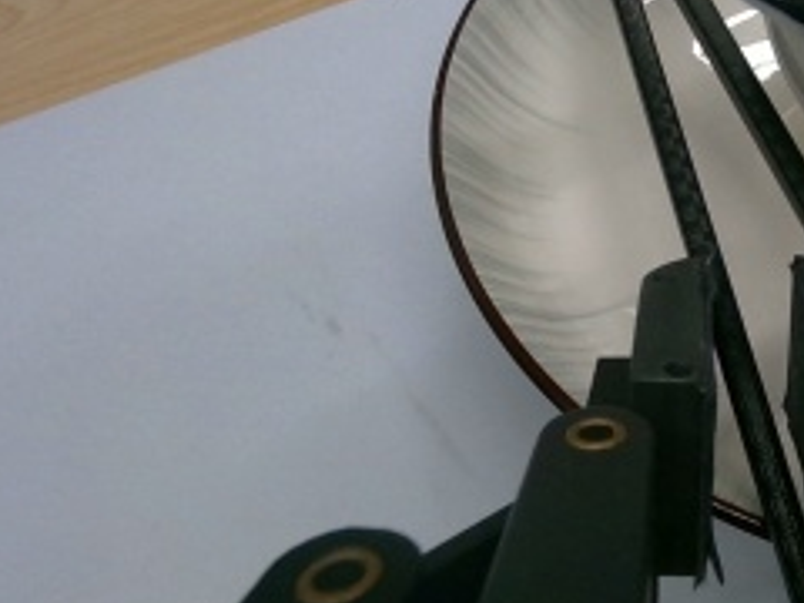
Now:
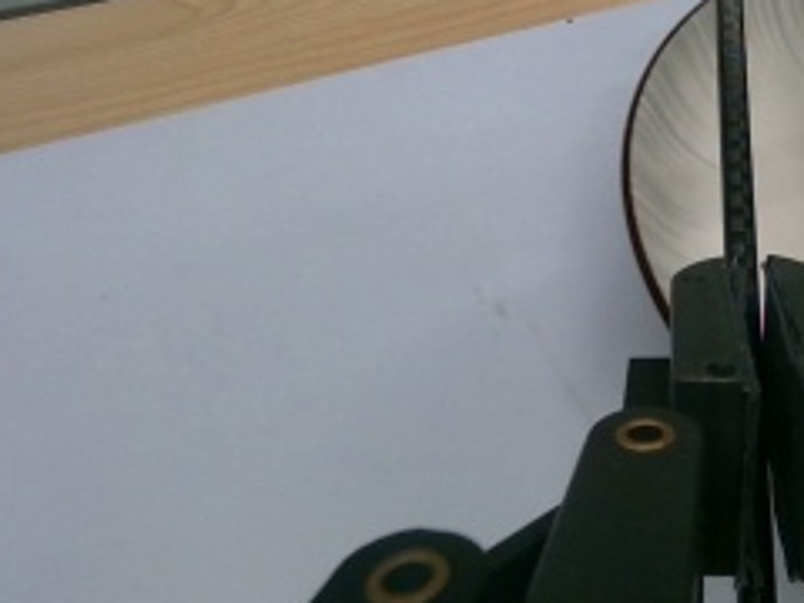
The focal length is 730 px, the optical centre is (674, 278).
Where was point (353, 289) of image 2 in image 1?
[158, 327]
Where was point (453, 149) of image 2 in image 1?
[270, 147]
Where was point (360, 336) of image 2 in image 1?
[168, 381]
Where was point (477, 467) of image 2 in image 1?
[312, 514]
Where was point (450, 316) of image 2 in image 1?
[274, 341]
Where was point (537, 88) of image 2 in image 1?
[365, 65]
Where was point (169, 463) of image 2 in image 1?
out of view
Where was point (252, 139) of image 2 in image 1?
[31, 167]
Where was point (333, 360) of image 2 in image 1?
[136, 413]
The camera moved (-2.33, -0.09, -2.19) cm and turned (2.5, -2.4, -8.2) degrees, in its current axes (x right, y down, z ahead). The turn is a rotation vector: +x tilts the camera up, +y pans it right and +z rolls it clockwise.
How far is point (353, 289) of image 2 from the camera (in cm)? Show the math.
In image 1: (158, 327)
Lens distortion: small
Corrected for the turn = (158, 327) rotated by (-2.5, 2.4, 8.2) degrees = (198, 287)
Parallax in x = 198 - 353 = -155 px
Pixels from centre = 198 - 674 = -476 px
Depth = (focal length * move right - pixels from centre * move ahead) / parallax = (730 * (-2.33) - (-476) * (-2.19)) / (-155) = (-1700.9 - 1042.44) / (-155) = -2743.34 / (-155) = 17.7 cm
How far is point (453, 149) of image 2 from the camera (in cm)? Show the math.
In image 1: (270, 147)
Lens distortion: small
Corrected for the turn = (270, 147) rotated by (-2.5, 2.4, 8.2) degrees = (332, 130)
Parallax in x = 332 - 453 = -121 px
Pixels from centre = 332 - 674 = -342 px
Depth = (focal length * move right - pixels from centre * move ahead) / parallax = (730 * (-2.33) - (-342) * (-2.19)) / (-121) = (-1700.9 - 748.98) / (-121) = -2449.88 / (-121) = 20.2 cm
